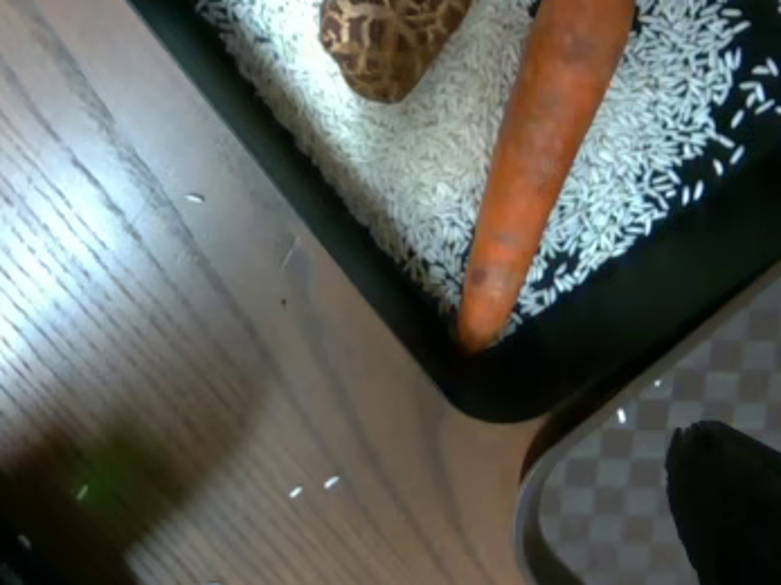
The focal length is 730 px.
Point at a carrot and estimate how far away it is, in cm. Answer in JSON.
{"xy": [584, 16], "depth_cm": 22.1}
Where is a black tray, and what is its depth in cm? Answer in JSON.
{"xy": [584, 347], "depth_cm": 26.1}
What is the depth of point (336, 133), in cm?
25.5
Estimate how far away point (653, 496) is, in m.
0.290
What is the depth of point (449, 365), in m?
0.273
